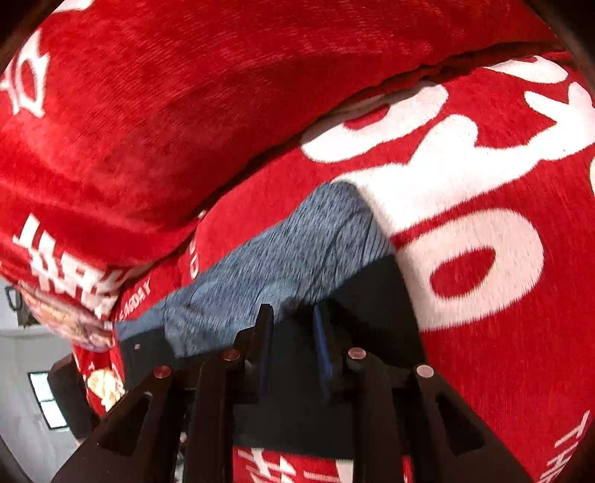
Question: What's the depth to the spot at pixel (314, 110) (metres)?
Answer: 0.147 m.

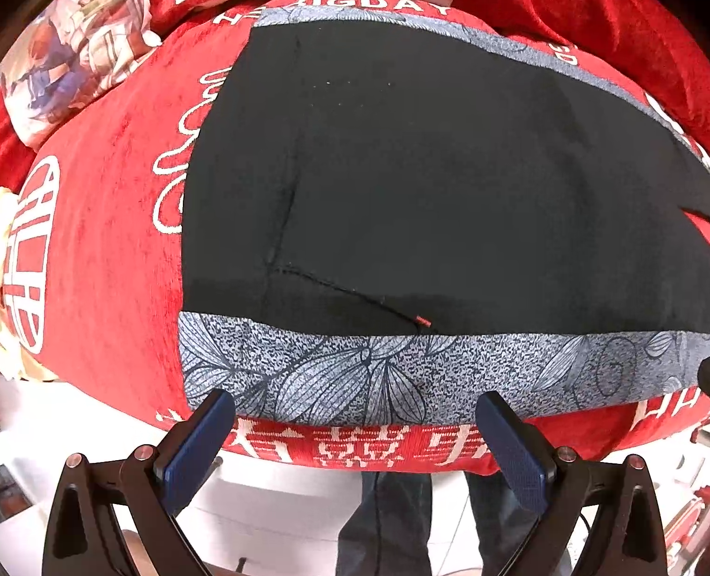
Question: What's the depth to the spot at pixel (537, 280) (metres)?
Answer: 0.132 m.

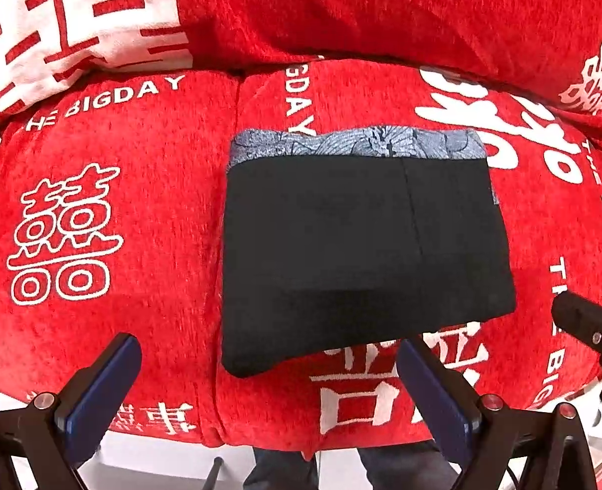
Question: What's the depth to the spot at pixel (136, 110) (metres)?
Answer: 0.353 m.

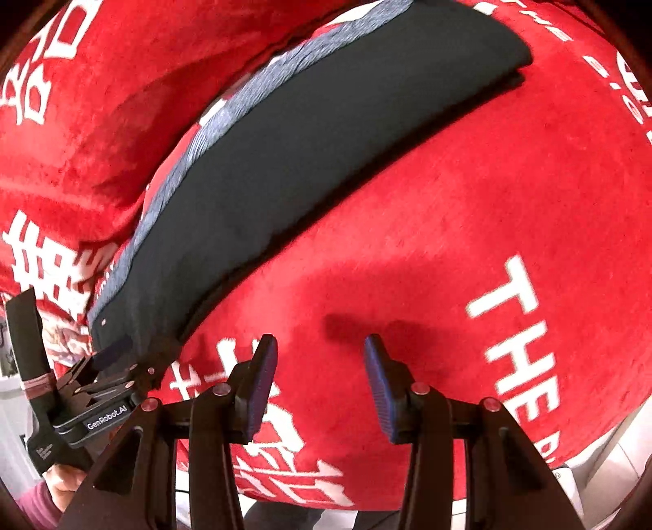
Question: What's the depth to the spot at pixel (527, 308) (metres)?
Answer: 0.099 m.

